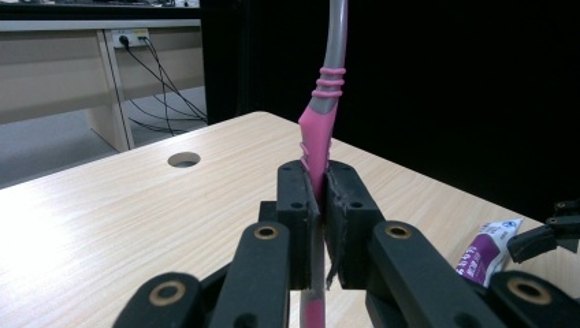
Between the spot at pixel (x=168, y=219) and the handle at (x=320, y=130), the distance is 12.2 inches.
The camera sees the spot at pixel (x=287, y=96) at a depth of 48.4 inches.
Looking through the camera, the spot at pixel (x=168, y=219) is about 13.8 inches away.
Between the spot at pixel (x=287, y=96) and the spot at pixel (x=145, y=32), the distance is 31.8 inches.
